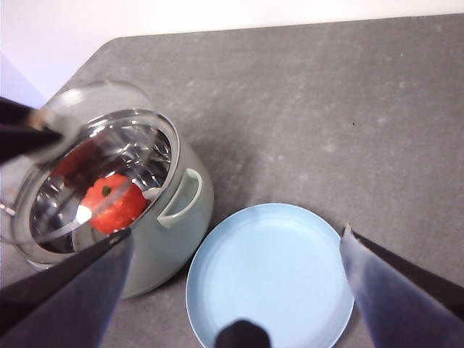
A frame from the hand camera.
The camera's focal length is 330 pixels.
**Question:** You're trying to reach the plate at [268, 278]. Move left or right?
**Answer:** right

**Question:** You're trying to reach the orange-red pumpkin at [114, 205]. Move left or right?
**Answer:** left

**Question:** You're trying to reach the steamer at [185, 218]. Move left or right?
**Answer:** left

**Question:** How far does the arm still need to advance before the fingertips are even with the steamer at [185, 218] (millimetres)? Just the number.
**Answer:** 224

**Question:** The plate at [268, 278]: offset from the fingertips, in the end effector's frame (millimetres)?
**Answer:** right by 38, down by 193 and forward by 210

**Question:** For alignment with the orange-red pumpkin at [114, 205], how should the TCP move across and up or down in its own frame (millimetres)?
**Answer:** left by 157 and down by 119

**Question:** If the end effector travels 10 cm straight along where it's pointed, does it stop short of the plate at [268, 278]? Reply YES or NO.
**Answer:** YES

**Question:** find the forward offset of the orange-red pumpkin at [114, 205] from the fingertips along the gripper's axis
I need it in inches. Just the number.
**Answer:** 10.3

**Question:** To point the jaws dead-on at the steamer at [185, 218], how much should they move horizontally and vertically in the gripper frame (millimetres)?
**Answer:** left by 61 and down by 117

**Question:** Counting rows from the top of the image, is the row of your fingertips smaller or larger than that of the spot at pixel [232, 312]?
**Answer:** smaller

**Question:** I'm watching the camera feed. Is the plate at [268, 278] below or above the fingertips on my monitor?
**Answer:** below

